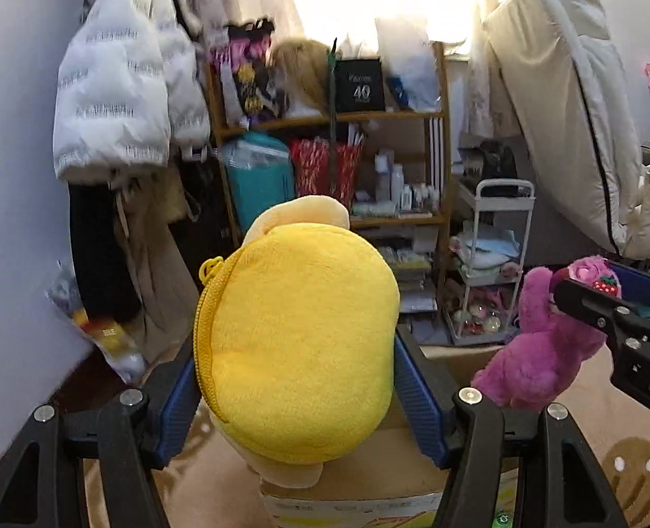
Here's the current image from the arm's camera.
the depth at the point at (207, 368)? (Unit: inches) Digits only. 3.7
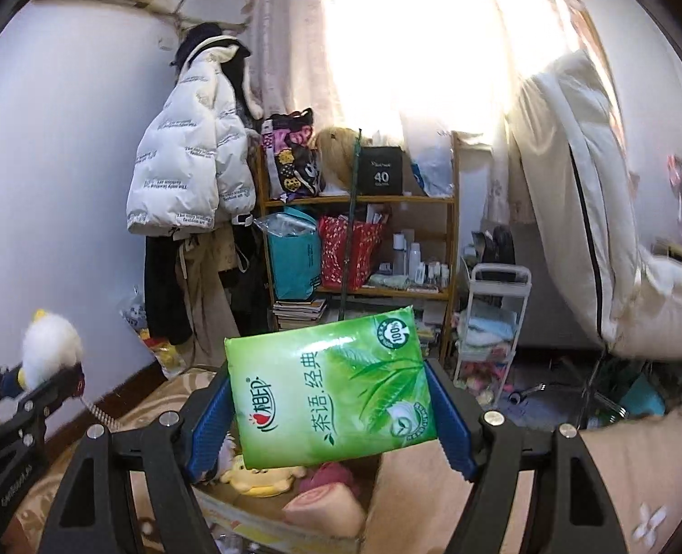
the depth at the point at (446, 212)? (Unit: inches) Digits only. 42.2
